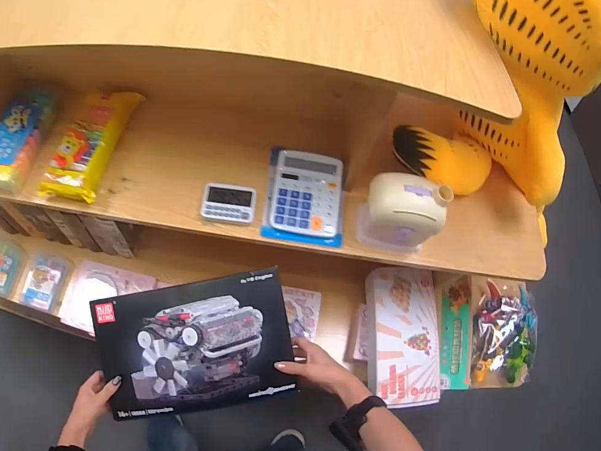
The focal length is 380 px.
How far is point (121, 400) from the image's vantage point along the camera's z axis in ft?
1.692

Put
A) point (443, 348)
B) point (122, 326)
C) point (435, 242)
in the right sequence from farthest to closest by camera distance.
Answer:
1. point (443, 348)
2. point (435, 242)
3. point (122, 326)

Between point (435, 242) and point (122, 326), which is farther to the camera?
point (435, 242)

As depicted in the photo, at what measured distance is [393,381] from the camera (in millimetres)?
747

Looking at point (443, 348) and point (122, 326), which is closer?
point (122, 326)

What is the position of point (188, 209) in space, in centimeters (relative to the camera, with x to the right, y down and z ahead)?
(-19.3, -2.8, 63.1)

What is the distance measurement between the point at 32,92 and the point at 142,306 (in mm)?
570

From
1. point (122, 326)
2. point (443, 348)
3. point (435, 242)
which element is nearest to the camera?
point (122, 326)

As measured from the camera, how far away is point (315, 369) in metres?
0.565

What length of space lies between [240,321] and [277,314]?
0.199 ft

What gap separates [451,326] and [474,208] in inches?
13.75

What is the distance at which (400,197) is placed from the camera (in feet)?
1.861

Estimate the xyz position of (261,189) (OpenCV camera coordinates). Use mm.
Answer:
(-70, -64, 672)

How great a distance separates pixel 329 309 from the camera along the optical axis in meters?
0.881

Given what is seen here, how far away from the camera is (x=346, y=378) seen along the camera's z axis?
0.542 meters

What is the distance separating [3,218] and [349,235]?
0.844 meters

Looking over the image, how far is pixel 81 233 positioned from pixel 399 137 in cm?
71.7

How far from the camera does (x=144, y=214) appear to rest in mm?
604

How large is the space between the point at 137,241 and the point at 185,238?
126 mm

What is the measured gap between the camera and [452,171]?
2.220ft

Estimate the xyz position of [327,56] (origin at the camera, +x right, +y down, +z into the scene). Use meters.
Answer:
(0.043, -0.203, 0.430)

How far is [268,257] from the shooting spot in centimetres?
89.1
